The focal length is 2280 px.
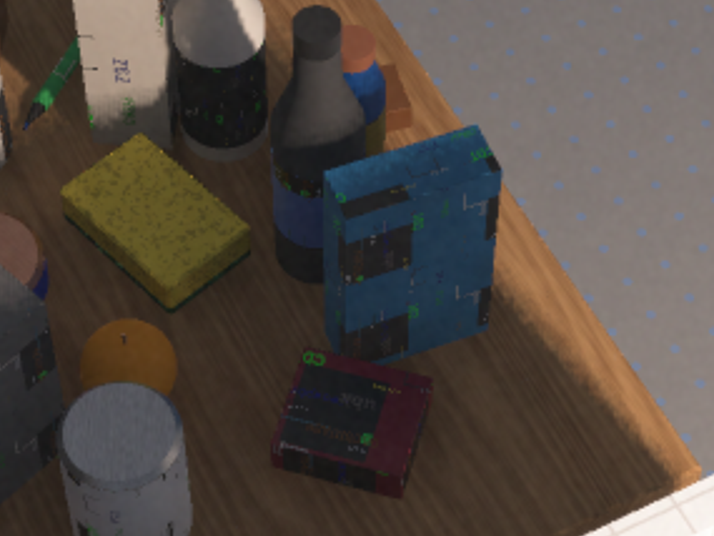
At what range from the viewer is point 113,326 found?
143.8cm

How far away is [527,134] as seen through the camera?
7.838ft

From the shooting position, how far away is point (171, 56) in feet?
5.06

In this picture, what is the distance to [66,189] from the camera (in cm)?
152.6

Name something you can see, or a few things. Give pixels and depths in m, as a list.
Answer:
- can (126, 477): 1.312 m
- box (409, 246): 1.386 m

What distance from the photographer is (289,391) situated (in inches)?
56.67

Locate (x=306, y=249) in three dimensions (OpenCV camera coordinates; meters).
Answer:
(-0.033, -0.012, 1.490)

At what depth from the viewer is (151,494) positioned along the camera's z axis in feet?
4.35

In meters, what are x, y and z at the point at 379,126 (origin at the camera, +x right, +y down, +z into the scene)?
(0.015, -0.094, 1.504)

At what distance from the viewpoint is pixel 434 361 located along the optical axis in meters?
1.49

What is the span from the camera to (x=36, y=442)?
4.634 ft
